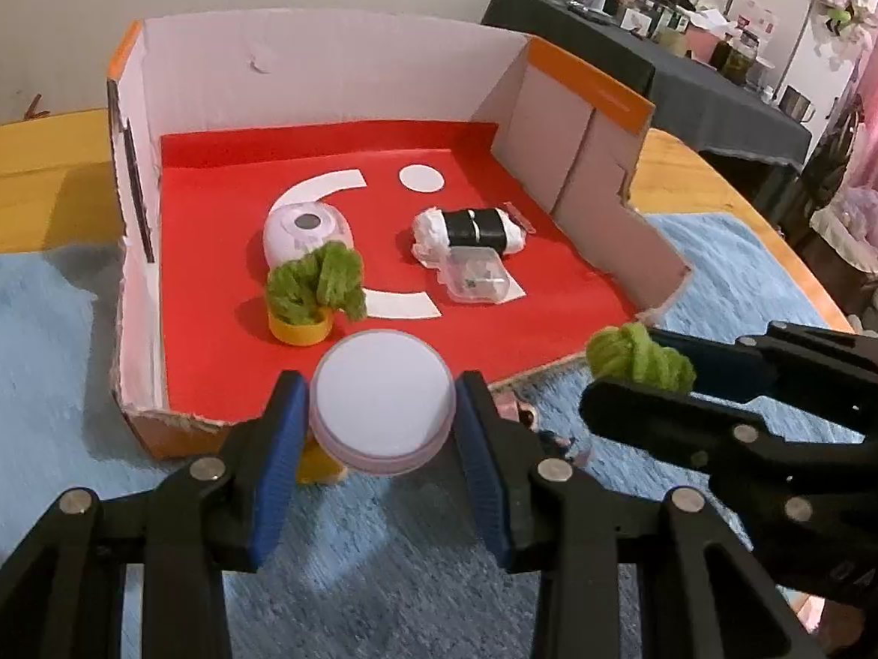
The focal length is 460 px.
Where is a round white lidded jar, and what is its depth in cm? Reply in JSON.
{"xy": [382, 406], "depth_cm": 11.0}
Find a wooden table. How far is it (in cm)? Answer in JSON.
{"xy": [5, 173], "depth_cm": 27.0}
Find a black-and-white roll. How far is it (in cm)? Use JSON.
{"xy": [471, 230], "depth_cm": 25.1}
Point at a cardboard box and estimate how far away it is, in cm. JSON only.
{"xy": [169, 426], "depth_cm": 13.0}
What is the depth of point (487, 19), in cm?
126.2
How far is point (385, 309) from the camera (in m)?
0.224
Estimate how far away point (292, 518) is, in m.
0.150
